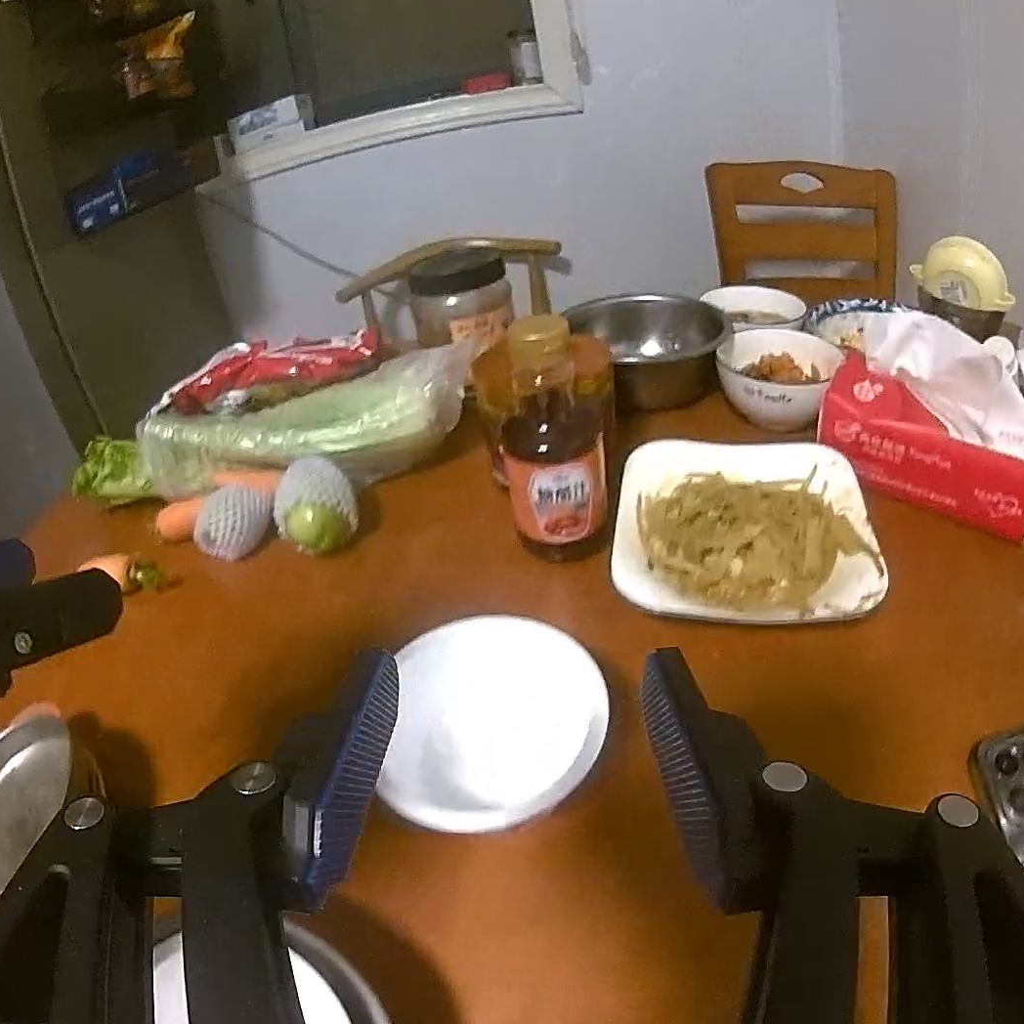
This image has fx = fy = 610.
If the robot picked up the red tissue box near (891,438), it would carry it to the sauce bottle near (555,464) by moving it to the left in the frame.
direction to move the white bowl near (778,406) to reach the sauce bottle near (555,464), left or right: left
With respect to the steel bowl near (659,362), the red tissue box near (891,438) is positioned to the right in the frame.
